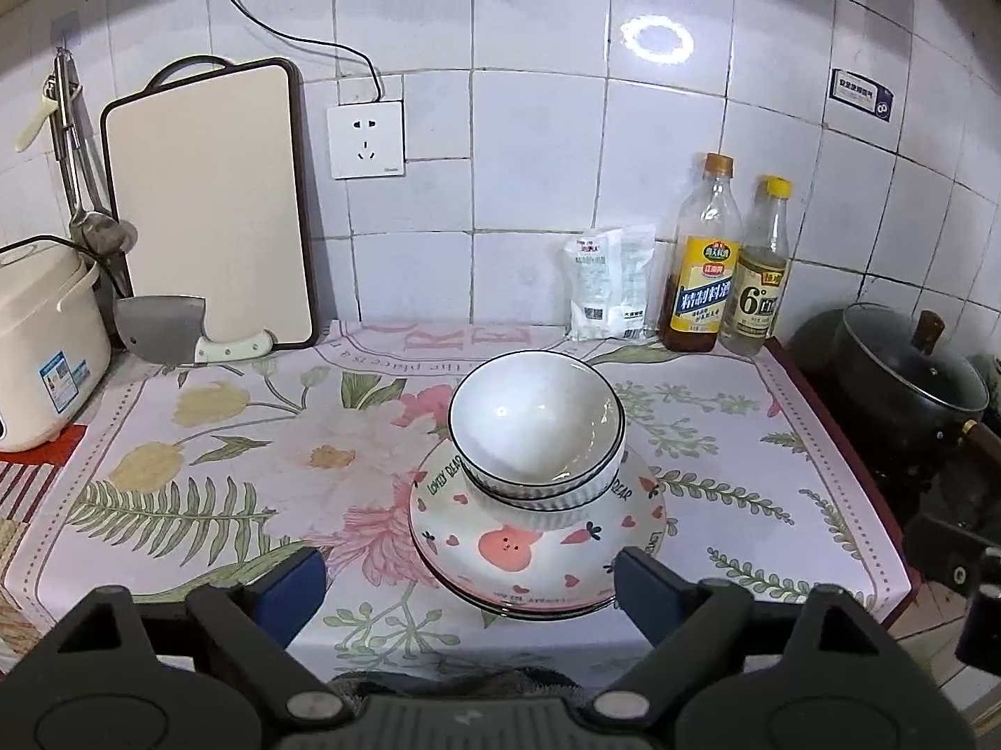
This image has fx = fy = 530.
To decrease the gap between the lid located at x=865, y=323 and the rice cooker by moving only the lid, do I sweep it left or right in the image?
A. right B. left
B.

Should I advise someone starting from the lid to search to the left in the image for the rice cooker?
A. no B. yes
B.

